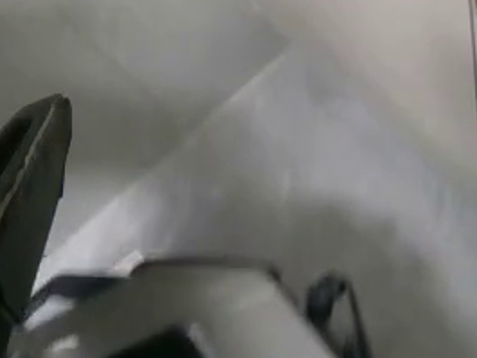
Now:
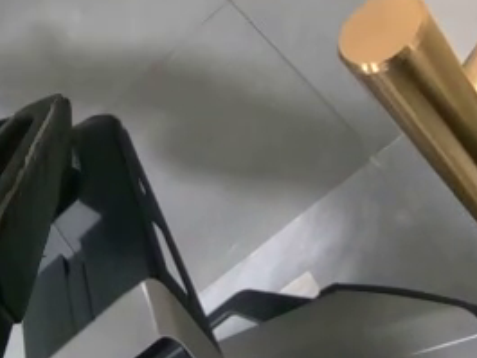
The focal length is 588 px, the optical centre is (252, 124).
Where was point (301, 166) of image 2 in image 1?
[117, 148]
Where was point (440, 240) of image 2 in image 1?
[246, 207]
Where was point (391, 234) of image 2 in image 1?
[204, 206]
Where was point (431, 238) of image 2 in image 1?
[239, 206]
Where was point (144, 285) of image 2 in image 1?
out of view
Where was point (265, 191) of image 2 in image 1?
[82, 174]
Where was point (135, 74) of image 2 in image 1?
out of view
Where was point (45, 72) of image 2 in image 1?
out of view
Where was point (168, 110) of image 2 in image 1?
out of view
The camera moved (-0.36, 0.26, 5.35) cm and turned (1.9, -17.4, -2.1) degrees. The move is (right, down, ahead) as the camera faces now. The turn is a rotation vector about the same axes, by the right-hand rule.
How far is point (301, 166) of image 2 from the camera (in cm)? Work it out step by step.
In image 1: (117, 148)
Lens distortion: small
Without the rotation = (117, 148) rotated by (-1.9, 17.4, 2.1) degrees = (297, 165)
Parallax in x = 297 - 301 = -4 px, too small to triangulate
Depth by eye: about 91.6 cm
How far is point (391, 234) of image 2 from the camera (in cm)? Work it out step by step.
In image 1: (204, 206)
Lens distortion: small
Without the rotation = (204, 206) rotated by (-1.9, 17.4, 2.1) degrees = (382, 230)
Parallax in x = 382 - 391 = -9 px, too small to triangulate
Depth by eye: about 90.7 cm
